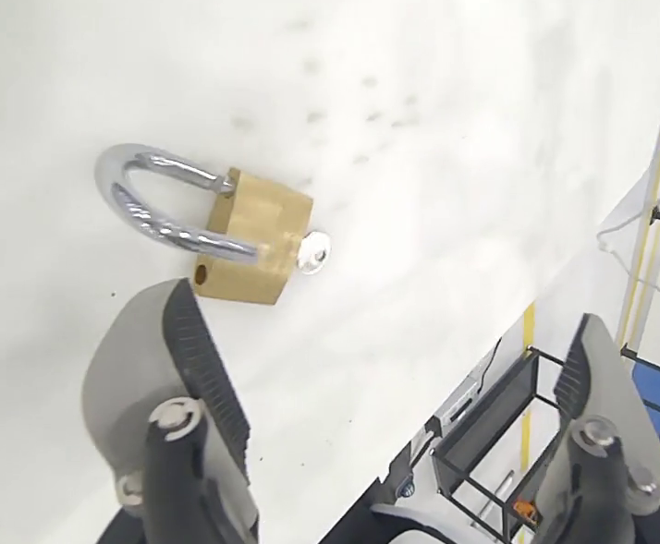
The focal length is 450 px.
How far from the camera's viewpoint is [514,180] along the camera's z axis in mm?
307

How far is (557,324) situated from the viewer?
7.983 ft

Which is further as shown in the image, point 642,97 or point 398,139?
point 642,97

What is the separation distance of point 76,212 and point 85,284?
23mm

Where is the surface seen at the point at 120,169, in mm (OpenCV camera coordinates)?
(-62, -30, 144)

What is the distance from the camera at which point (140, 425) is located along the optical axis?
0.09m

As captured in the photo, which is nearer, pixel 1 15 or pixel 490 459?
pixel 1 15

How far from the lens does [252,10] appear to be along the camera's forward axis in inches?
6.00

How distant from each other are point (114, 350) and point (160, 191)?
6.7 cm

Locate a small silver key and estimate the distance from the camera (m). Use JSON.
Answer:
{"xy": [313, 254], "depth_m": 0.202}

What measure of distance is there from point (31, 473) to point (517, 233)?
32.8 cm

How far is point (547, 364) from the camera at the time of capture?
248.8 cm

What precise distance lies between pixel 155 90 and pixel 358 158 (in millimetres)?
88

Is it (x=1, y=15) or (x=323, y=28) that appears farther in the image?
(x=323, y=28)

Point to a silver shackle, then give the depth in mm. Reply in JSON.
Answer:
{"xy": [139, 193], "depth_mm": 149}

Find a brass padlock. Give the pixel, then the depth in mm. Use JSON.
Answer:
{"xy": [257, 239], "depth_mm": 165}

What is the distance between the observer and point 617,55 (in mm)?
346

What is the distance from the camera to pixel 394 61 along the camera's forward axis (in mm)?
197

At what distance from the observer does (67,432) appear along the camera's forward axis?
0.529 feet

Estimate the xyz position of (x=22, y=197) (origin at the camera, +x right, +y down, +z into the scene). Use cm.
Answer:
(-8.2, -2.0, 13.1)
